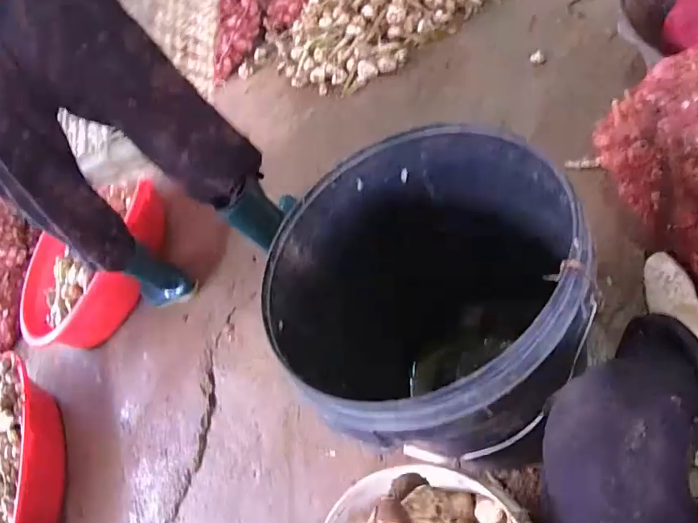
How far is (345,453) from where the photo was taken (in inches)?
34.61

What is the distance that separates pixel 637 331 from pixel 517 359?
222mm

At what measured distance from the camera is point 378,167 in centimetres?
66.2

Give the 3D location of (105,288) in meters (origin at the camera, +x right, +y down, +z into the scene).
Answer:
(-0.708, 0.049, 1.298)

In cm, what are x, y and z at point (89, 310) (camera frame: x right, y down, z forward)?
(-78.5, 10.8, 132.3)

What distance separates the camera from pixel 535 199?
22.95 inches

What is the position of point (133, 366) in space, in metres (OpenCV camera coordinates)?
(-0.637, 0.261, 1.314)

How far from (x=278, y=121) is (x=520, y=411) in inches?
52.61

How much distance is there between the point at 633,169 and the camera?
28.68 inches

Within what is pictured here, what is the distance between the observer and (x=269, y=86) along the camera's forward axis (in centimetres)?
174.9

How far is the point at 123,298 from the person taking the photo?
134.2 centimetres

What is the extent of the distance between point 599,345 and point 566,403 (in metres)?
0.491

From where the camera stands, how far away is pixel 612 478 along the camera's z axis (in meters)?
0.299

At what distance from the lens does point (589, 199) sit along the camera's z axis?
2.960 feet

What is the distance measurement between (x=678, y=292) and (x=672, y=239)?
8.8cm

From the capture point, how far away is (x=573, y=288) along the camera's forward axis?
40.4cm
